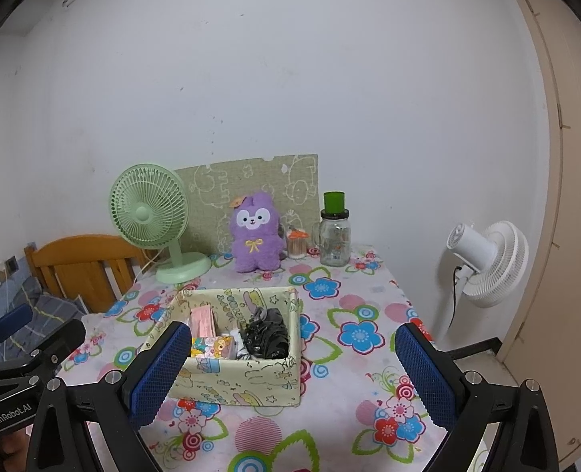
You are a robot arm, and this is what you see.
### In the actual world, the spot at pixel [339, 358] is how far from the spot at pixel [353, 392] (inches)?
2.7 inches

### From where this photo was taken, how far away is the spot at pixel [339, 358] (inches)?
13.6 inches

### Is the spot at pixel [293, 448] nearer to the camera than the spot at pixel [493, 172], or the other way round?
The spot at pixel [293, 448]

### Need to know the nearer one: the spot at pixel [444, 179] or the spot at pixel [353, 392].
The spot at pixel [353, 392]

### For this image, determine the depth of the spot at pixel [473, 118]. [inches]
24.0 inches

### Taking 15 inches as the threshold, is the spot at pixel [357, 47] beyond it from the camera? Answer yes or no.
Yes

